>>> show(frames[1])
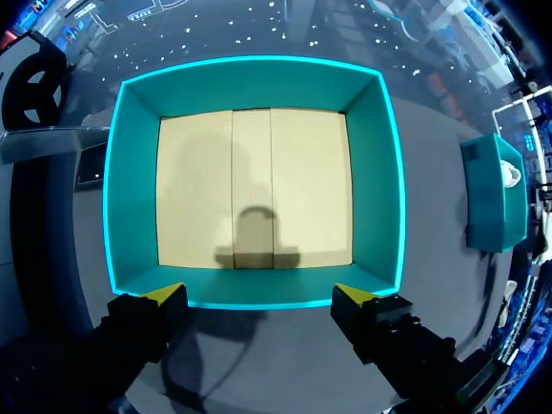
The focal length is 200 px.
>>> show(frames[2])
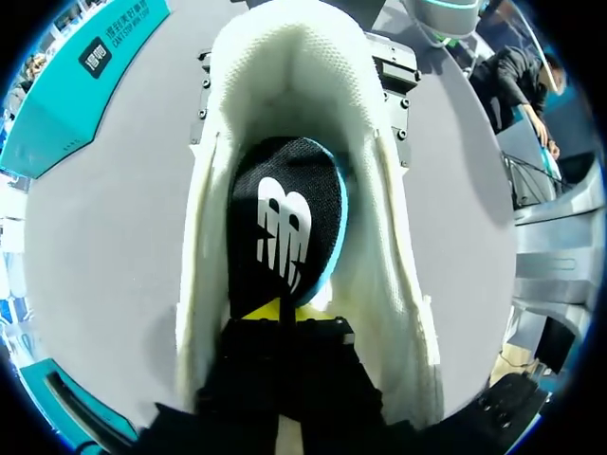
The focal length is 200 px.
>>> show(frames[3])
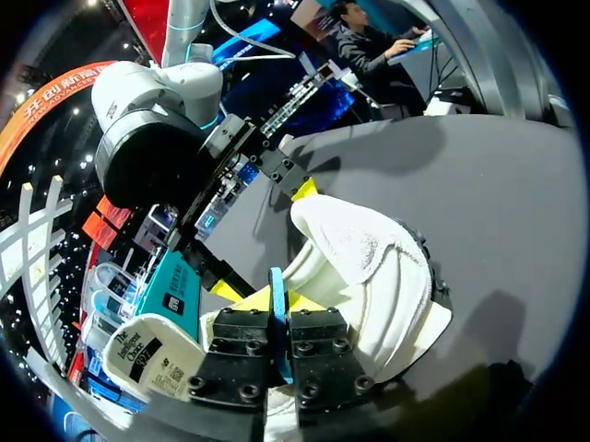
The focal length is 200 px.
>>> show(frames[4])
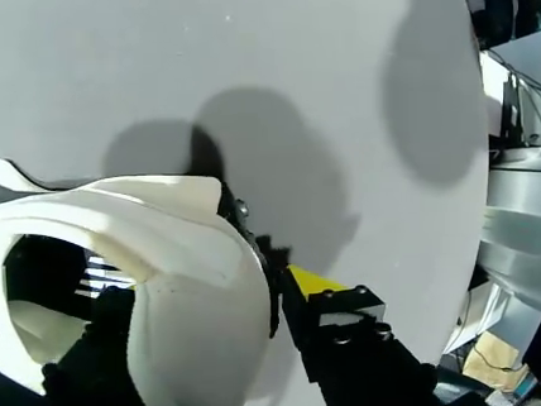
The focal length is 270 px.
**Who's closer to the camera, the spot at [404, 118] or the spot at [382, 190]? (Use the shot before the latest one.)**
For the spot at [404, 118] versus the spot at [382, 190], closer to the camera is the spot at [382, 190].

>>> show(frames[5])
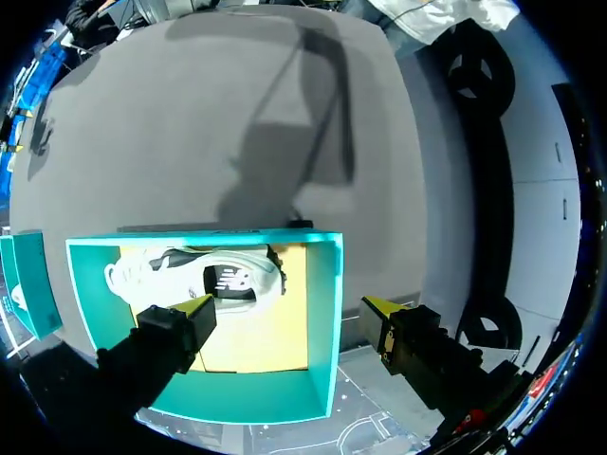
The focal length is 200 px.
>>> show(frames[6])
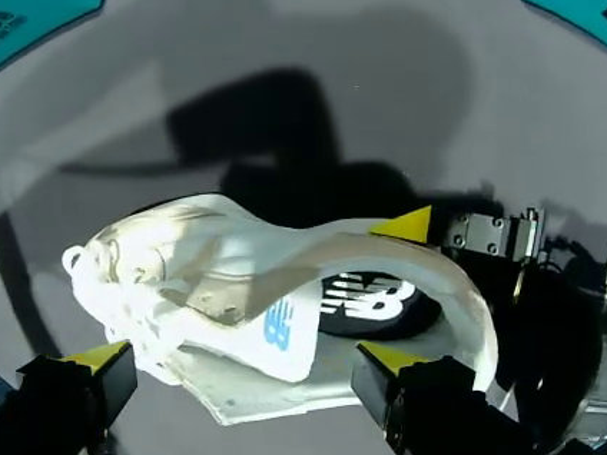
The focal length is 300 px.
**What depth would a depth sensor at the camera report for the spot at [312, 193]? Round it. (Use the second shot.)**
From where the picture was taken, the spot at [312, 193] is about 9 cm away.

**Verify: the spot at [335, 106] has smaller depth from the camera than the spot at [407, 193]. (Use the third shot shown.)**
No.

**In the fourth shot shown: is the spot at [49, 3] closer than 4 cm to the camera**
No.

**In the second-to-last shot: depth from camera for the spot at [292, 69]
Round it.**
The distance between the lens and the spot at [292, 69] is 31 cm.

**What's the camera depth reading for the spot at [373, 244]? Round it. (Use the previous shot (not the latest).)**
The distance between the lens and the spot at [373, 244] is 36 cm.

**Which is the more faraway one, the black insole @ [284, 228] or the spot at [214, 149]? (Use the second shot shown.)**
Given the black insole @ [284, 228] and the spot at [214, 149], the farther one from the lens is the black insole @ [284, 228].

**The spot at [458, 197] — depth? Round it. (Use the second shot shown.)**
Relative to the camera, the spot at [458, 197] sits at a depth of 16 cm.

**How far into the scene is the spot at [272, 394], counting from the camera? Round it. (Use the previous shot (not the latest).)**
The distance from the camera to the spot at [272, 394] is 26 cm.

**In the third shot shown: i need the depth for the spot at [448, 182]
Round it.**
The depth of the spot at [448, 182] is 15 cm.

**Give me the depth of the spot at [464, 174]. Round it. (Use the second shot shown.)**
The spot at [464, 174] sits 17 cm from the camera.

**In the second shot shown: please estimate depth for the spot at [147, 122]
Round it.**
Relative to the camera, the spot at [147, 122] sits at a depth of 15 cm.

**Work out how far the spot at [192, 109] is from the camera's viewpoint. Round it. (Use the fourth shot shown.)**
The depth of the spot at [192, 109] is 14 cm.

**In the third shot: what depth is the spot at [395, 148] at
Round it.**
Looking through the camera, the spot at [395, 148] is about 25 cm away.

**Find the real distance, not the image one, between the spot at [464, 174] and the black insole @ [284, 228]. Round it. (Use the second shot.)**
Taking depth into account, the spot at [464, 174] and the black insole @ [284, 228] are 22 cm apart.

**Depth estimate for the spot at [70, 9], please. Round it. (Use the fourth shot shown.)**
The distance between the camera and the spot at [70, 9] comes out to 11 cm.

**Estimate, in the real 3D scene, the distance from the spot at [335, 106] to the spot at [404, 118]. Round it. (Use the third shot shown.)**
Going straight from the spot at [335, 106] to the spot at [404, 118] covers 230 cm.

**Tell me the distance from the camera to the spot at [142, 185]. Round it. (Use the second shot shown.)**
The camera sees the spot at [142, 185] at a depth of 14 cm.

